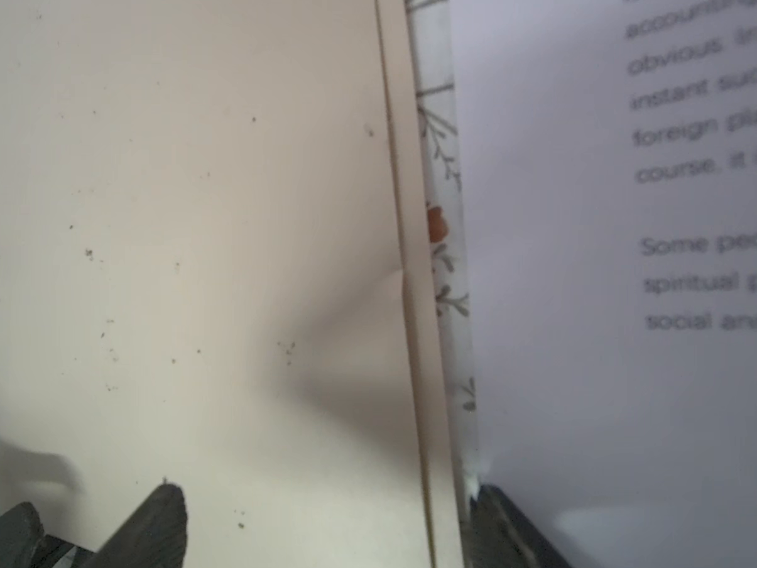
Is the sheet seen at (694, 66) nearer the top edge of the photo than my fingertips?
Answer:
Yes.
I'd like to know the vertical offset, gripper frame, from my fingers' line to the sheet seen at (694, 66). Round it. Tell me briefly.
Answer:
Roughly 8 cm up.
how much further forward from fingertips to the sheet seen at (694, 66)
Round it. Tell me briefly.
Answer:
The sheet seen at (694, 66): 2 cm.
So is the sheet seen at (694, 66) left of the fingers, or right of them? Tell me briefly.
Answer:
Right, judging by the image.
